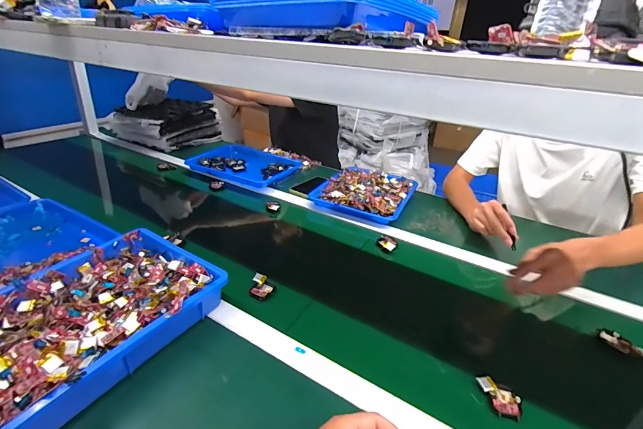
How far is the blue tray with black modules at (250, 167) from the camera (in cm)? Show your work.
Edges: (184, 162), (301, 165)
Actual span ≈ 40.9 cm
Span in pixels = sqrt((301 - 184)^2 + (165 - 162)^2) = 117 px
Focal length ≈ 340 px
Depth = focal length * actual span / span in pixels = 340 * 40.9 / 117 = 118.9 cm
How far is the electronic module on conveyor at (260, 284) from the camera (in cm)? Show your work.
Edges: (266, 275), (256, 299)
Actual span ≈ 4.8 cm
Span in pixels = sqrt((266 - 256)^2 + (299 - 275)^2) = 26 px
Depth = focal length * actual span / span in pixels = 340 * 4.8 / 26 = 62.8 cm
